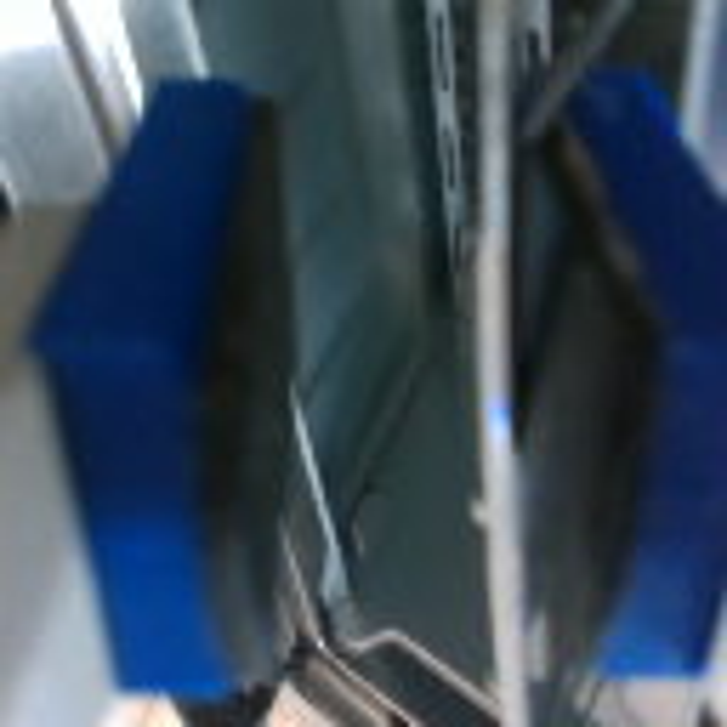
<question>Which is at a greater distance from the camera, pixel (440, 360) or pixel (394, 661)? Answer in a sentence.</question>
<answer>Pixel (440, 360), it's more distant.</answer>
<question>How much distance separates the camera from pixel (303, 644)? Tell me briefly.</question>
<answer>Roughly 17.5 centimetres from the viewpoint.</answer>
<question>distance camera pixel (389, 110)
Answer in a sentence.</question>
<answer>It's 16.8 centimetres away.</answer>
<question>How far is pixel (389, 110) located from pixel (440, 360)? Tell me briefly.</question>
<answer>About 5.8 centimetres apart.</answer>
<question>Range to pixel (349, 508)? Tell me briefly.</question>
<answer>About 18.3 centimetres.</answer>
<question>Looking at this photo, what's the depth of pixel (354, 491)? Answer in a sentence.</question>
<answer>The camera is 18.4 centimetres from pixel (354, 491).</answer>
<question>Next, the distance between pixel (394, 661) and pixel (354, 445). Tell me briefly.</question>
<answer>About 4.1 centimetres apart.</answer>
